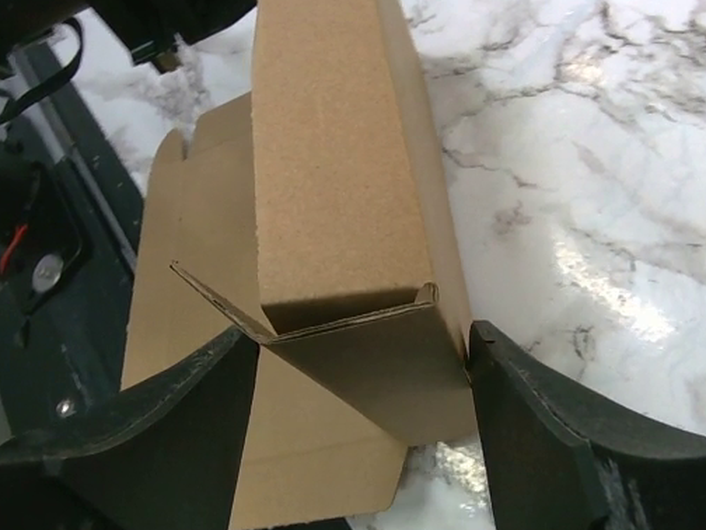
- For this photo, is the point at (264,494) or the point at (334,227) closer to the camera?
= point at (334,227)
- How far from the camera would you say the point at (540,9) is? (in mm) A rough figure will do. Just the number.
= 263
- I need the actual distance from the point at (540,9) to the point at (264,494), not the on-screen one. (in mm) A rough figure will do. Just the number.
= 260
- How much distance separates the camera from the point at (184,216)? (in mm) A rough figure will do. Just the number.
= 327
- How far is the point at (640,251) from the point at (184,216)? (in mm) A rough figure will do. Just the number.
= 243
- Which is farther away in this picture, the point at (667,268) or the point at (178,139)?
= point at (178,139)
